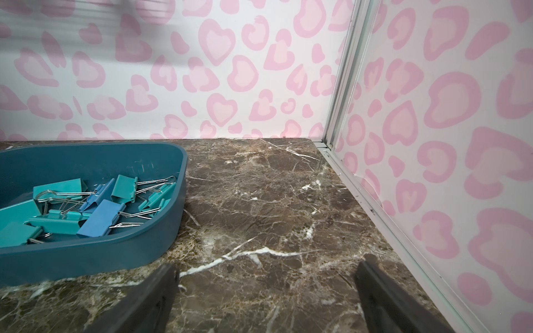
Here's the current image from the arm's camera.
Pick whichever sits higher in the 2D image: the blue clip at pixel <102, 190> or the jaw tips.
The blue clip at pixel <102, 190>
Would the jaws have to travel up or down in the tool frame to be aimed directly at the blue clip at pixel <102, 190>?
Down
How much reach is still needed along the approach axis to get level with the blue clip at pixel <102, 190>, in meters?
About 0.157m
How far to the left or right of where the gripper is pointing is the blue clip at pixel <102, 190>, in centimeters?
22.9cm to the left
